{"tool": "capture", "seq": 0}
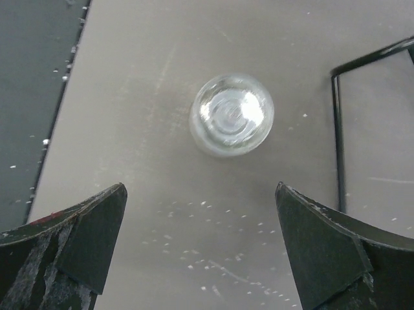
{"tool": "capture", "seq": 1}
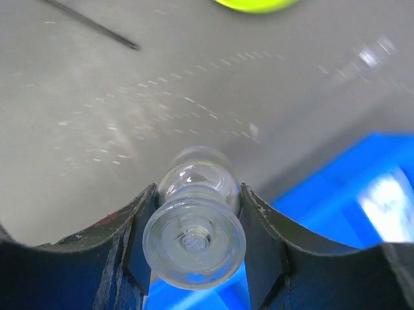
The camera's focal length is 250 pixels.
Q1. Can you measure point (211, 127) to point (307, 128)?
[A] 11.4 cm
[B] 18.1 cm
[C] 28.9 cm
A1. [A]

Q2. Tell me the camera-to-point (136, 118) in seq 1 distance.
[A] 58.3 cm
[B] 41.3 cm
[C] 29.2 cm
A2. [C]

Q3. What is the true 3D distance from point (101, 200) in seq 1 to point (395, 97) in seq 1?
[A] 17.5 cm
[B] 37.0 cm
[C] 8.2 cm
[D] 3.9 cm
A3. [B]

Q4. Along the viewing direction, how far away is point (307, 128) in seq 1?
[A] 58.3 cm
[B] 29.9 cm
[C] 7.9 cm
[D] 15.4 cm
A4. [B]

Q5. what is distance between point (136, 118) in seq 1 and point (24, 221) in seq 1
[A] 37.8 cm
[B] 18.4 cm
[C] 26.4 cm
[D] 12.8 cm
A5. [B]

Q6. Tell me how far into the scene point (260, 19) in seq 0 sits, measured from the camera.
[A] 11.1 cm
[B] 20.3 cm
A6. [B]

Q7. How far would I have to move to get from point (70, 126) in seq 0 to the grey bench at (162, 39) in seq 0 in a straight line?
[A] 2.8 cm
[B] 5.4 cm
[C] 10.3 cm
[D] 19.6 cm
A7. [C]

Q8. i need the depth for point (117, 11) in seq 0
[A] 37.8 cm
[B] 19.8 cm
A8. [B]

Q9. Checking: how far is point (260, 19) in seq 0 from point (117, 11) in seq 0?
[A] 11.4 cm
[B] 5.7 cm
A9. [A]

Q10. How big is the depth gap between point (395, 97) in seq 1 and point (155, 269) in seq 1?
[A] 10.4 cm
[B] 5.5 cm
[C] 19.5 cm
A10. [C]

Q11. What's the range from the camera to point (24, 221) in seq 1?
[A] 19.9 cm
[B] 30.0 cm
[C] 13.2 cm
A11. [B]

